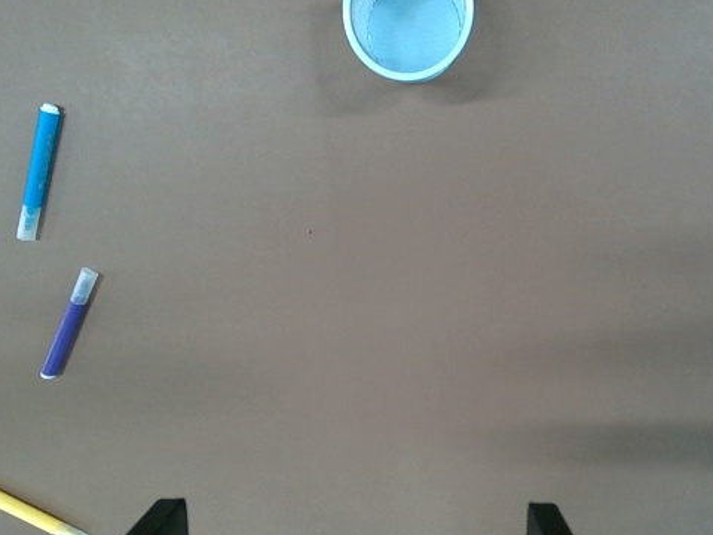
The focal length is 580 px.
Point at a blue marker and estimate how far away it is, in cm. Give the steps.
Position in the image: (37, 173)
Edges: (25, 239), (53, 104)
Span in pixels = sqrt((53 - 25)^2 + (239 - 104)^2) = 138 px
Physical span: about 13.6 cm
Depth = focal length * physical span / span in pixels = 580 * 13.6 / 138 = 57.2 cm
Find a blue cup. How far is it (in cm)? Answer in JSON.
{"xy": [407, 14], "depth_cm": 47.8}
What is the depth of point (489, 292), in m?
0.549
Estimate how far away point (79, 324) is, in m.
0.587
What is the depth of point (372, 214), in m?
0.535
